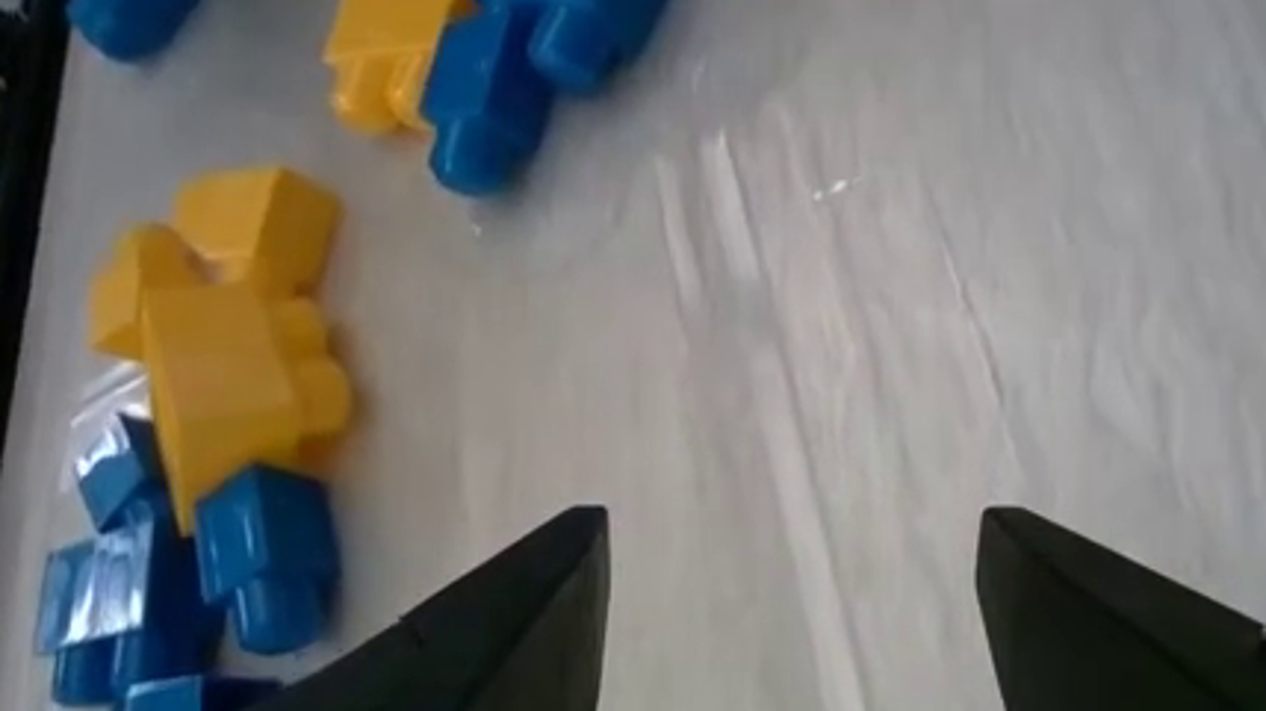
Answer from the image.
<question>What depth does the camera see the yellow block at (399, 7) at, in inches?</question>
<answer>Approximately 14.0 inches.</answer>
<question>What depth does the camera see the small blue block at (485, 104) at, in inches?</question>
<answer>Approximately 12.6 inches.</answer>
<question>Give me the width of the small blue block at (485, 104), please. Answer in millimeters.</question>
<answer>I'd put it at 45 millimeters.</answer>
